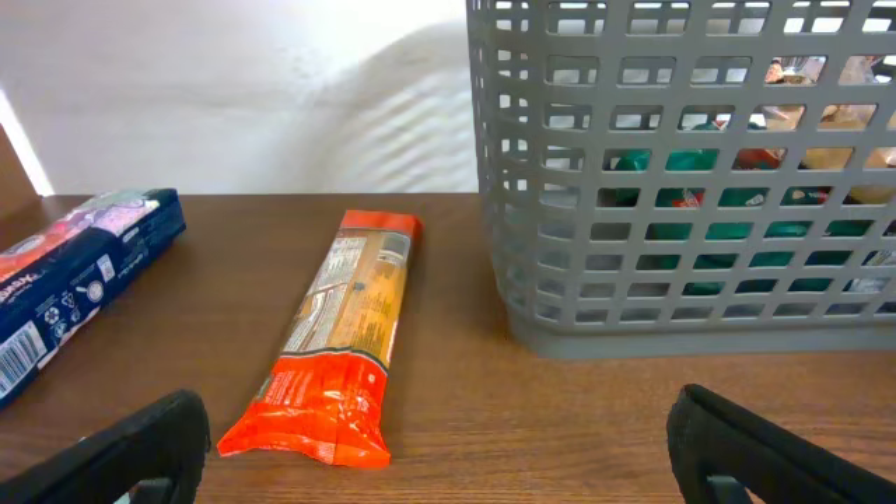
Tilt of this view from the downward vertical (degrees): 60
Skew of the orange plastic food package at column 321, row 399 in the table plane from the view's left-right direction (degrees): 86
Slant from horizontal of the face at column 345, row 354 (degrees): 1
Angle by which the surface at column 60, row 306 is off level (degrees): 86
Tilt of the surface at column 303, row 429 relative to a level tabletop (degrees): 72
